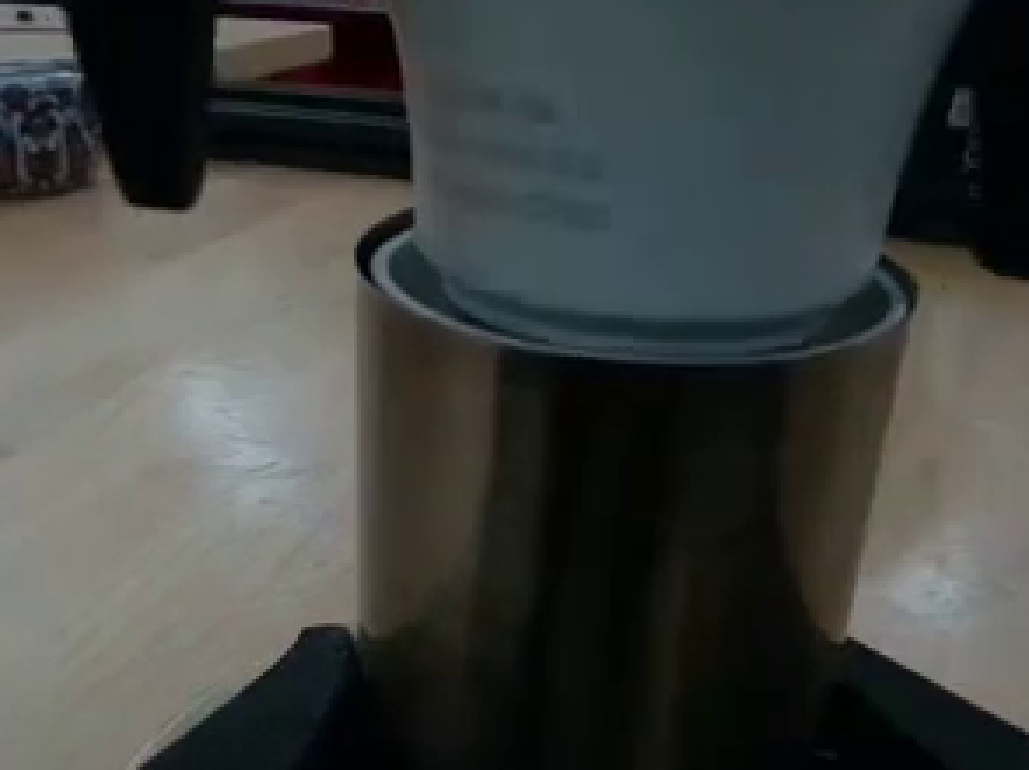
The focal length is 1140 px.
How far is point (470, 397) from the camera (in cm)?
7.3
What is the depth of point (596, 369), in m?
0.069
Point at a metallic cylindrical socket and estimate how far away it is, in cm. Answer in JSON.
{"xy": [617, 502], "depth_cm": 7.4}
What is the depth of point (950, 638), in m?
0.176
